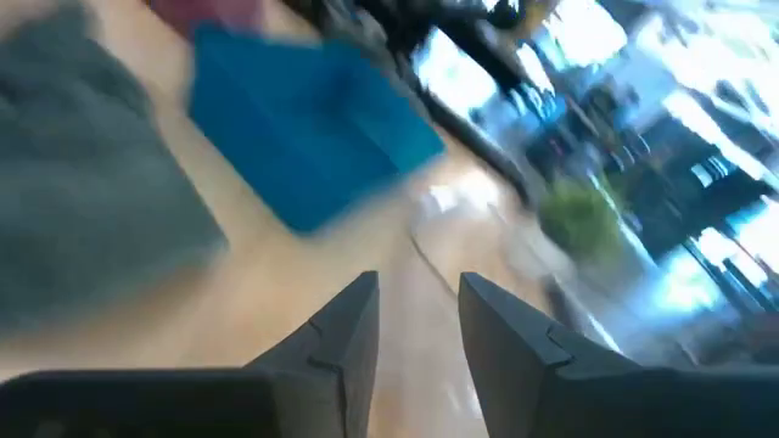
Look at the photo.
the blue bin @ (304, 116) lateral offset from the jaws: Left: 4.2 in
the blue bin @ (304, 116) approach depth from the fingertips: 15.0 in
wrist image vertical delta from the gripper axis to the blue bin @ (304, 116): Up: 0.3 in
